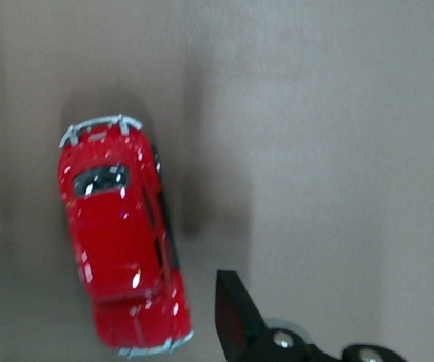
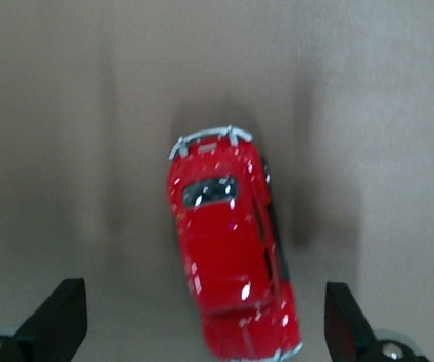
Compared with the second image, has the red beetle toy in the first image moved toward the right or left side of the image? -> Left
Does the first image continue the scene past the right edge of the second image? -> Yes
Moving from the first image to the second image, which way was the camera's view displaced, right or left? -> Left
